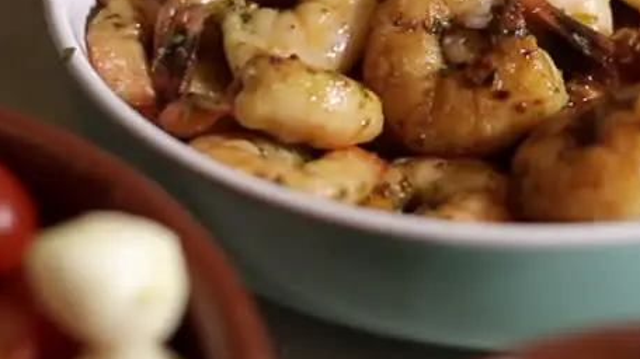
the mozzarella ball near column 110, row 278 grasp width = 2.8cm
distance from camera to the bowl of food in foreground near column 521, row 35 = 54.4cm
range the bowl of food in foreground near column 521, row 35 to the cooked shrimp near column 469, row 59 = 1.2cm
